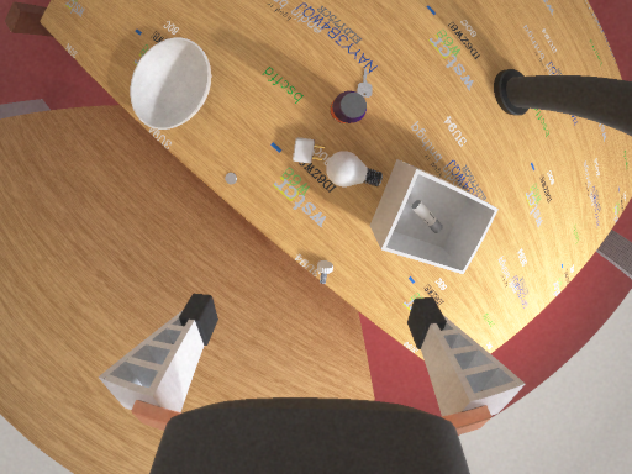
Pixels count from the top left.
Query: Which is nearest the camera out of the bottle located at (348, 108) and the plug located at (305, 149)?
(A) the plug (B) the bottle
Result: B
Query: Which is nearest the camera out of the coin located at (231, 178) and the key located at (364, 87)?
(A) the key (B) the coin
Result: A
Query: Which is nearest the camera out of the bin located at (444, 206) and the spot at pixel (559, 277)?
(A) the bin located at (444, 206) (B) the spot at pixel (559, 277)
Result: A
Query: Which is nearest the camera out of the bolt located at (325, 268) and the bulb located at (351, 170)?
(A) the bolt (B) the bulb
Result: B
